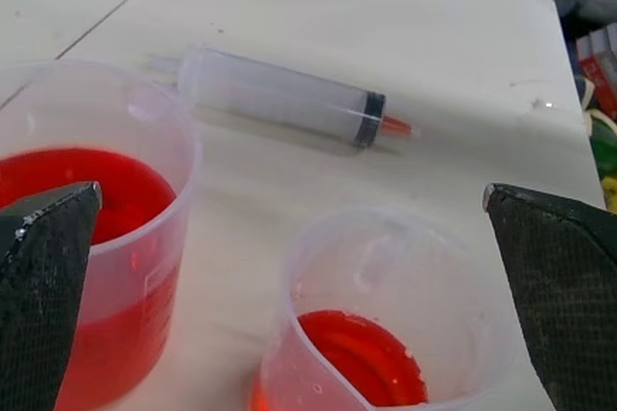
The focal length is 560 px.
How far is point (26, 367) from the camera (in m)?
0.07
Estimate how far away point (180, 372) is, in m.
0.23
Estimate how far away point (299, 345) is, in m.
0.16
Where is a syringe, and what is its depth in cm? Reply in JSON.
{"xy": [226, 81], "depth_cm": 35.4}
